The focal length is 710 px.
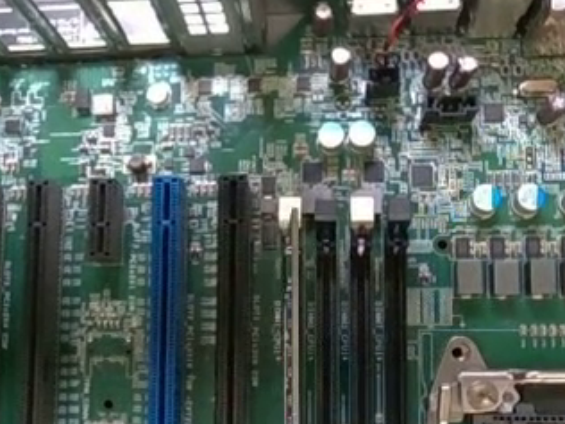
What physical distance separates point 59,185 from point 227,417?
3.68 inches

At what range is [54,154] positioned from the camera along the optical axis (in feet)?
0.762

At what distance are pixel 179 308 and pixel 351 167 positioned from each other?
69mm

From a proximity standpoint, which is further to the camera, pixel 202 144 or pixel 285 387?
pixel 202 144

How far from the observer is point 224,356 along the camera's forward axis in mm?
209

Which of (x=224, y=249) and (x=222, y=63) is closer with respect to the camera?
(x=224, y=249)

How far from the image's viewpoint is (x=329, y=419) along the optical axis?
0.205 metres

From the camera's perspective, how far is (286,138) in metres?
0.228

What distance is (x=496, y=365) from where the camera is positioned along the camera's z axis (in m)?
0.208

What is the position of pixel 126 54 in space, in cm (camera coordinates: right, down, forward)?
(-5.2, -5.1, 23.6)

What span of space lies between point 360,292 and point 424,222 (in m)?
0.030

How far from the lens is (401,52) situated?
0.231 metres

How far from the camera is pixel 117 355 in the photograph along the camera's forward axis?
8.51 inches

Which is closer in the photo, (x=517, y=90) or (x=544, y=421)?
(x=544, y=421)

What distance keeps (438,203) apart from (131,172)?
0.098m

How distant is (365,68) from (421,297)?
0.074 m

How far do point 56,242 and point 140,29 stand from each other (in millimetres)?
71

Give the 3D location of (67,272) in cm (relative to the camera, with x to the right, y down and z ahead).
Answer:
(-7.0, 2.0, 22.3)

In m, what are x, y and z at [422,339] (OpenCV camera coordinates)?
(0.042, 0.038, 0.211)

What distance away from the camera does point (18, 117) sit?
9.28 inches

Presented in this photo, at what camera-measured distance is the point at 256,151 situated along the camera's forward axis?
22.8 centimetres
